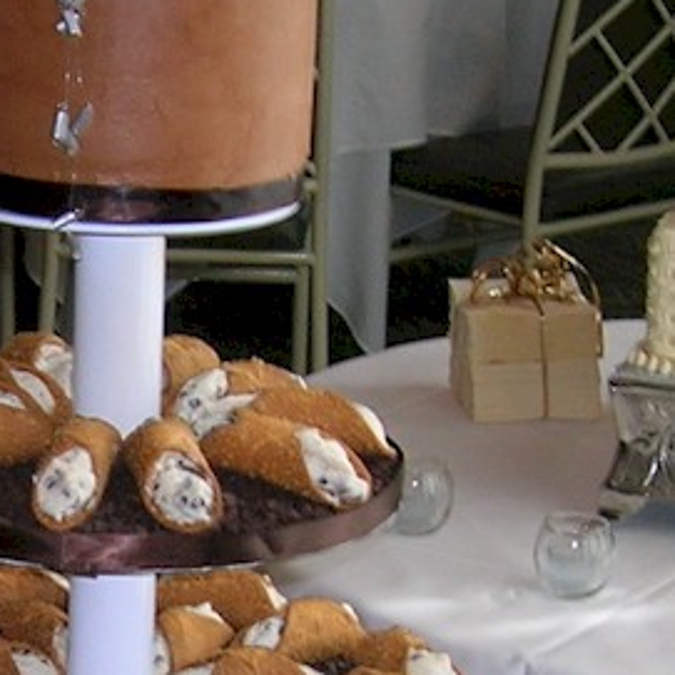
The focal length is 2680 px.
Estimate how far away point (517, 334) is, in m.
2.906
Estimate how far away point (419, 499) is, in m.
2.551
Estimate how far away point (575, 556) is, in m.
2.410
